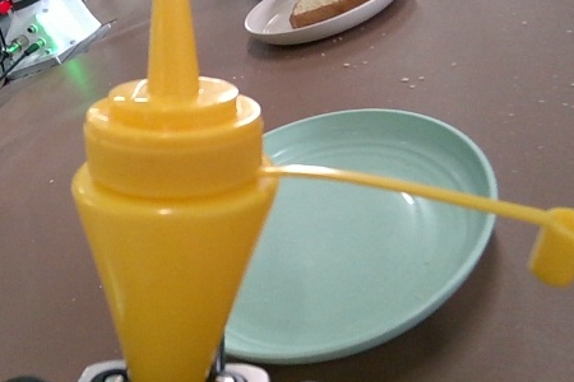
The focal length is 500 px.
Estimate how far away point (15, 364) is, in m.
0.320
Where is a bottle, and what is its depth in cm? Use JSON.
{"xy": [170, 190], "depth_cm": 9.1}
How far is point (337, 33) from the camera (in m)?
0.538
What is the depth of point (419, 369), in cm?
21.2
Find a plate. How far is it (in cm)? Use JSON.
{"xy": [353, 264], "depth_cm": 26.6}
